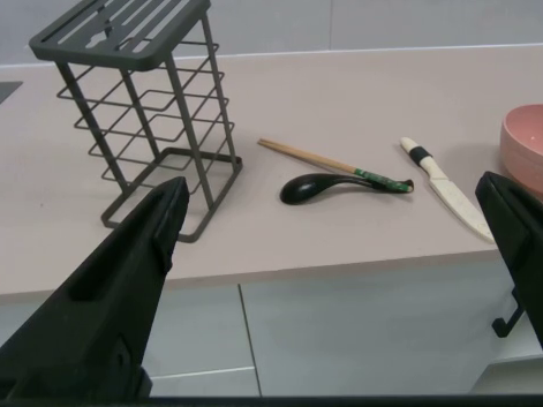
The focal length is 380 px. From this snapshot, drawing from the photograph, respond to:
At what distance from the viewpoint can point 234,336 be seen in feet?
1.54

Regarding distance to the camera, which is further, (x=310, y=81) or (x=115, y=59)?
(x=310, y=81)

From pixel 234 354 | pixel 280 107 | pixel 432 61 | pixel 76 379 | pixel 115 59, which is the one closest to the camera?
pixel 76 379

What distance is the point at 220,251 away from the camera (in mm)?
397

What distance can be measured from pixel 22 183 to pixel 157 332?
26.0 centimetres

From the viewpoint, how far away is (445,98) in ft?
2.09

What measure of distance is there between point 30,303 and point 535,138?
0.62 metres

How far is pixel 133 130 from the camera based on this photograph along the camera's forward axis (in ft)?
1.93

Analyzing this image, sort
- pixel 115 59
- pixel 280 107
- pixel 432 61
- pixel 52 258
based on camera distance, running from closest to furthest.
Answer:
pixel 115 59
pixel 52 258
pixel 280 107
pixel 432 61

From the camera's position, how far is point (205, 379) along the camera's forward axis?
1.783 ft

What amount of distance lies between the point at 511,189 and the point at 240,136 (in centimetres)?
48.8

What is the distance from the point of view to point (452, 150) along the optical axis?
513 millimetres

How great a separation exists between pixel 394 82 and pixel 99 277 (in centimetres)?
71.0

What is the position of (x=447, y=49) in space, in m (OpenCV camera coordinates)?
(0.405, -0.355, 0.830)

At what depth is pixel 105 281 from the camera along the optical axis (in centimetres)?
8.8

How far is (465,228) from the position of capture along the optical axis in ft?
1.30

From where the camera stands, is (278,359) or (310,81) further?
(310,81)

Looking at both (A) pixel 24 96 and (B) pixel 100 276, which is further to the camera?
(A) pixel 24 96

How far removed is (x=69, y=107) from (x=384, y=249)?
0.57m

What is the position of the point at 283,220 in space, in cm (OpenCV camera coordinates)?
(1.4, 1.9, 42.5)

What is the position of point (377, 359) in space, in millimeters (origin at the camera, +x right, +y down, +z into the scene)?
(158, 232, 543)

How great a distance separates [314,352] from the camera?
512mm

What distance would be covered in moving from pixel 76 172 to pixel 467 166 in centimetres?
51.9
